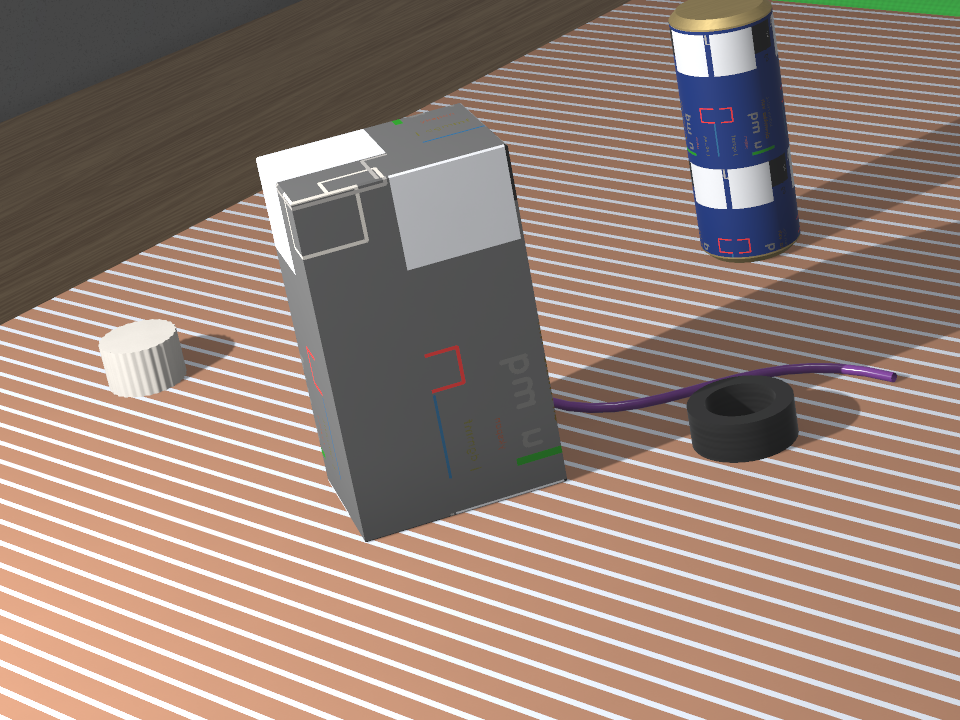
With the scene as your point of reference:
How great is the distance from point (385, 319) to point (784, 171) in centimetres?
31.1

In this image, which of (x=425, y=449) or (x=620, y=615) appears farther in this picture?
(x=425, y=449)

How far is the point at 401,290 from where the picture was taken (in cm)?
101.8

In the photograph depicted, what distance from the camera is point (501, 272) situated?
1029 millimetres

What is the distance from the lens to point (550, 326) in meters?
1.231

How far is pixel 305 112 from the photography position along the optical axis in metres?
4.228

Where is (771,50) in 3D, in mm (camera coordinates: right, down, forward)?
(148, -157, 1221)

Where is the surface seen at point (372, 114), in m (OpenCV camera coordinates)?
(-0.186, -0.424, 4.154)

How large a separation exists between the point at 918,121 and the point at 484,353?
18.26 inches

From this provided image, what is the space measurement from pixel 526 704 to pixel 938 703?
0.156m

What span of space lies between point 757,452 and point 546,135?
18.64 inches

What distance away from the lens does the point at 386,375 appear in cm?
103.0

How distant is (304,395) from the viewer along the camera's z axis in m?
1.207

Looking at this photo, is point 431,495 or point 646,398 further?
point 646,398

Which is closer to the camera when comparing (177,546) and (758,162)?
(177,546)

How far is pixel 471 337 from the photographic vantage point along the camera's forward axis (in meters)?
1.036

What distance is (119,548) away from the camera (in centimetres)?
109.2

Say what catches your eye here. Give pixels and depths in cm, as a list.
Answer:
- box [415, 318]: 102.4 cm
